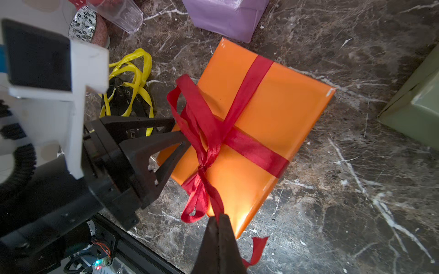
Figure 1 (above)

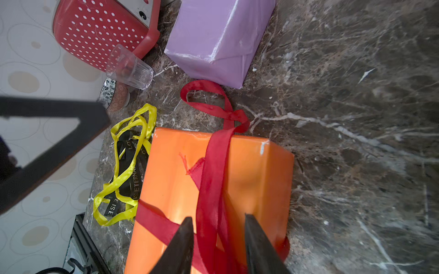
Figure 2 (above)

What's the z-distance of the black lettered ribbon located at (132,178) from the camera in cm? Roughly 36.9 centimeters.
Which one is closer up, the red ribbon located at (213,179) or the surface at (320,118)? The red ribbon located at (213,179), it seems.
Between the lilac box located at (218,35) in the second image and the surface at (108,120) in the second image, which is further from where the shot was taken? The lilac box located at (218,35) in the second image is the farther one.
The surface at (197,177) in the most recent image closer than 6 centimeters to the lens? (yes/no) No
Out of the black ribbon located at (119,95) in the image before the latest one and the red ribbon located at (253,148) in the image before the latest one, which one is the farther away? The black ribbon, it's more distant.
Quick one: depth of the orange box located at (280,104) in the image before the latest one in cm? The orange box located at (280,104) in the image before the latest one sits about 15.6 centimeters away.
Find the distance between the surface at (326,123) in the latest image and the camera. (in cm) About 17.9 centimeters.
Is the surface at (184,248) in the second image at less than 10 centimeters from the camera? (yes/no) Yes
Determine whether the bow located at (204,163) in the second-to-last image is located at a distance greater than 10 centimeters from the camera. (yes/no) Yes
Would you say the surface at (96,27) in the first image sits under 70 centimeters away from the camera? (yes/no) Yes
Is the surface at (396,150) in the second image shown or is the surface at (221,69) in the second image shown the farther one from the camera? The surface at (221,69) in the second image shown is the farther one.
